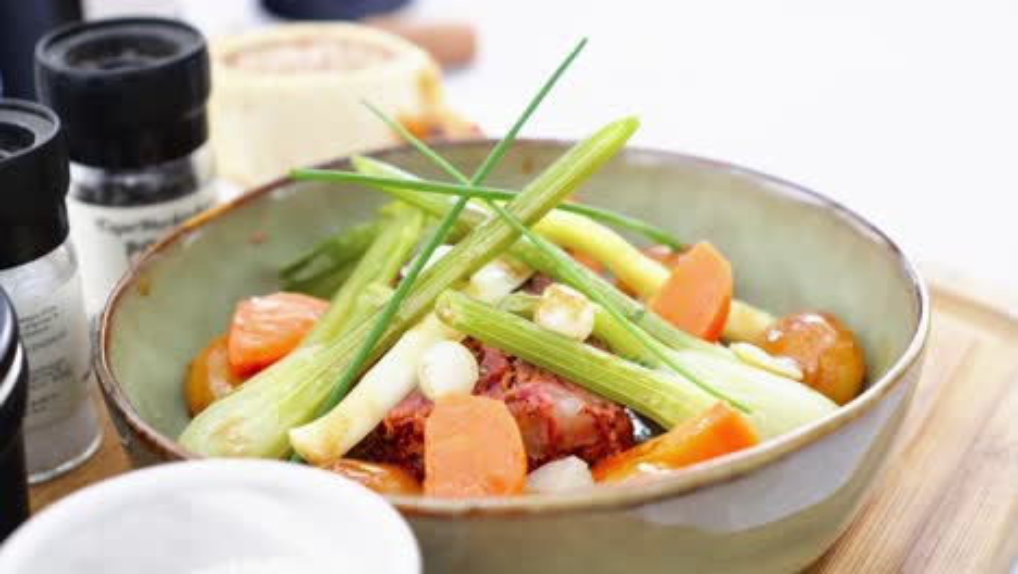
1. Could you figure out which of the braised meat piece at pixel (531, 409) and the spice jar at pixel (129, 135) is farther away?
spice jar
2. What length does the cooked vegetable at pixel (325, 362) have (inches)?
5.8
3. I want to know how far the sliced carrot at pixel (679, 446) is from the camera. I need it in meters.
0.509
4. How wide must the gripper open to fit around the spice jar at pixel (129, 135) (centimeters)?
4.5
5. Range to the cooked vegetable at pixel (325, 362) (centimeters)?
55.0
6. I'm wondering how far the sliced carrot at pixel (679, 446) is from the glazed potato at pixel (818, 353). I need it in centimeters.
7.7
